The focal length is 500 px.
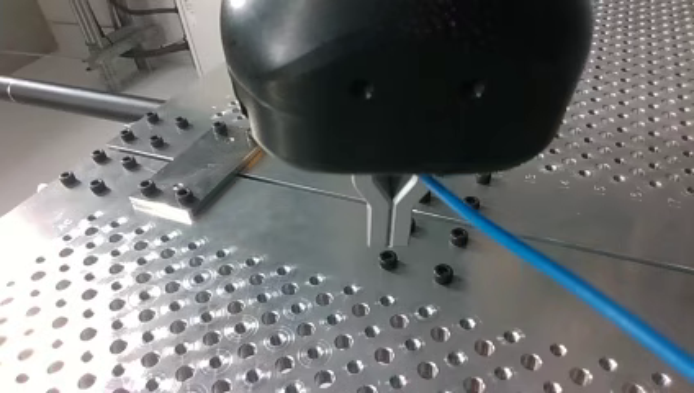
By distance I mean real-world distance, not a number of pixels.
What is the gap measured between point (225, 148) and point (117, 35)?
2.007 metres

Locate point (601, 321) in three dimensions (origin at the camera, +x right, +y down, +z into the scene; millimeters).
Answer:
(113, 50, 227)

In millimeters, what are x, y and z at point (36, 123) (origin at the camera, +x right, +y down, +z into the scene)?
(-1266, -355, 1999)

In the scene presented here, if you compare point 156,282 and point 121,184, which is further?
point 121,184

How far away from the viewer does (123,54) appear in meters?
2.129

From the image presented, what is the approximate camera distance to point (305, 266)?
0.269m

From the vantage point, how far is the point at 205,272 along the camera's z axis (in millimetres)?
272

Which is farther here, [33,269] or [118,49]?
[118,49]

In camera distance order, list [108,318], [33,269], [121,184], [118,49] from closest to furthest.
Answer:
[108,318] → [33,269] → [121,184] → [118,49]

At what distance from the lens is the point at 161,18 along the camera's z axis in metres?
2.139

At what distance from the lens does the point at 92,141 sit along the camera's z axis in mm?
1849

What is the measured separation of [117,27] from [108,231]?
2.114 meters

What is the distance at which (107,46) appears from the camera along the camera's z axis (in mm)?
1993

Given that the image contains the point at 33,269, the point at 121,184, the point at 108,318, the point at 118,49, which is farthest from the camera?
the point at 118,49

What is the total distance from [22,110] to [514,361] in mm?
2433

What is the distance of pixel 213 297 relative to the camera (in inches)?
10.14

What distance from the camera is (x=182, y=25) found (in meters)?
2.084

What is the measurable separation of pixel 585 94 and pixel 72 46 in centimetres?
272.8

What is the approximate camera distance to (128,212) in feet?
1.048

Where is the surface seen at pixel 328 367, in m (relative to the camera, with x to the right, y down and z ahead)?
(-0.011, 0.069, 0.220)

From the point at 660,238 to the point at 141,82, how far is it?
2234 millimetres

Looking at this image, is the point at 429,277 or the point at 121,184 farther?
the point at 121,184

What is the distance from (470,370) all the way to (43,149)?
79.94 inches
